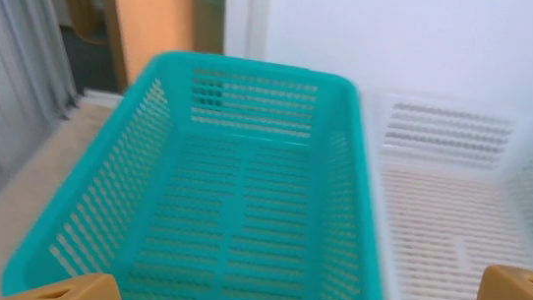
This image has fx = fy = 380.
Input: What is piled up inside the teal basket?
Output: Nothing is piled up in the teal basket; it is empty.
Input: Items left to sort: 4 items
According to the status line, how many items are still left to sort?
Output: There are 4 items left to sort.
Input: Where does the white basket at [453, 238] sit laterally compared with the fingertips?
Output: Right 18.9 cm.
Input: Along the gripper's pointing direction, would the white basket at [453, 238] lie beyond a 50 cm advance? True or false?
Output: False.
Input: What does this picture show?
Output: An empty teal plastic basket with slotted sides and base sits next to a white slotted basket, with a pale wall behind them and the tips of a gripper at the bottom corners.
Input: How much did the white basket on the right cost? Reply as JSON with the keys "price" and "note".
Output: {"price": null, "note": "The price can't be told from the photo."}
